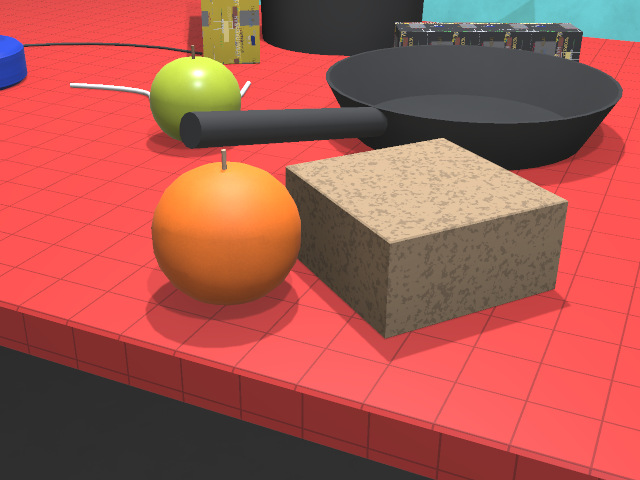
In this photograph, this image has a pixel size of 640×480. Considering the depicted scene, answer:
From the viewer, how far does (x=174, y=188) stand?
41.9 centimetres

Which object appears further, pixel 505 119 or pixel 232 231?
pixel 505 119

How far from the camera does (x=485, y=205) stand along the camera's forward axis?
0.43 metres

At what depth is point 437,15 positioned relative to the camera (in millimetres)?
1201

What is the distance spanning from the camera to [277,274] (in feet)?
1.38

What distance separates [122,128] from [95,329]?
1.047 feet

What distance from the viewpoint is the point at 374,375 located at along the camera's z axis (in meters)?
0.39

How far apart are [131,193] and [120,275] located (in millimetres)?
120

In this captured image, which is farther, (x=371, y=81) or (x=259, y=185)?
(x=371, y=81)

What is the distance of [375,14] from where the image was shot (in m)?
0.93

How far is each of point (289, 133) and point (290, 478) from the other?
0.95 metres

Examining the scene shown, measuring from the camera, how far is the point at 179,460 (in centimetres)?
140.8

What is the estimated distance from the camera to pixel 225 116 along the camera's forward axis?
0.51 meters

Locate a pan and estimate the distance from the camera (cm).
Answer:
[437, 94], 79.0 cm

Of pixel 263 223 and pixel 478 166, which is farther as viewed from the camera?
pixel 478 166

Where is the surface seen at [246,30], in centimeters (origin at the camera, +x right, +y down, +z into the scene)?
(-7.8, -22.3, 88.6)

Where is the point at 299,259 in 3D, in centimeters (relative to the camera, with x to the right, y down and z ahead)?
(-1.2, 1.1, 48.8)

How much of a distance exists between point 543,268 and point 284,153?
0.27 meters
